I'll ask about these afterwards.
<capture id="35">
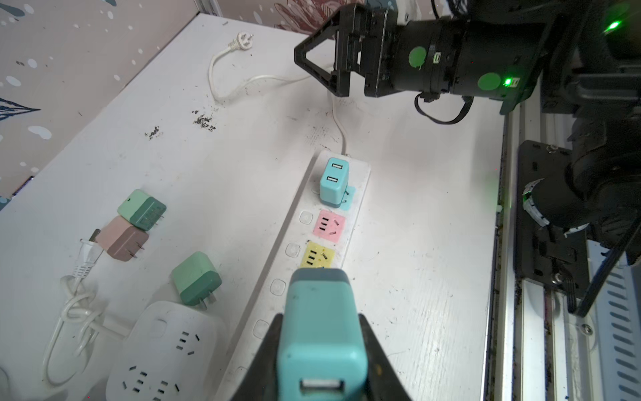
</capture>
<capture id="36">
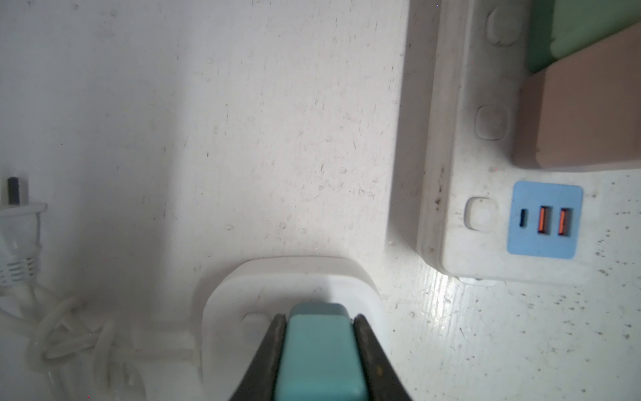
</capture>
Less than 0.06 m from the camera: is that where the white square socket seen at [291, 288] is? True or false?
False.

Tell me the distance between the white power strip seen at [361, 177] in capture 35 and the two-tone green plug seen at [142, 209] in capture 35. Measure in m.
Approximately 0.31 m.

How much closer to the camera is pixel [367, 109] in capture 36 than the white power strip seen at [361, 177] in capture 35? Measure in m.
0.17 m.

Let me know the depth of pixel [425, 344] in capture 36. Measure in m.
Approximately 0.15 m.

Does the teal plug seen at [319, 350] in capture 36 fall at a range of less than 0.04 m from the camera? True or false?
False.

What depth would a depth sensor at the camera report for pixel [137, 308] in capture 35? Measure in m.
Approximately 0.28 m.

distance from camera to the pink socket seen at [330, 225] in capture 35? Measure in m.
Approximately 0.28 m.

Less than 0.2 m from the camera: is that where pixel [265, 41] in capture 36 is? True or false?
True.

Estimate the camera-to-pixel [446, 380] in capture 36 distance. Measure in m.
Approximately 0.15 m.

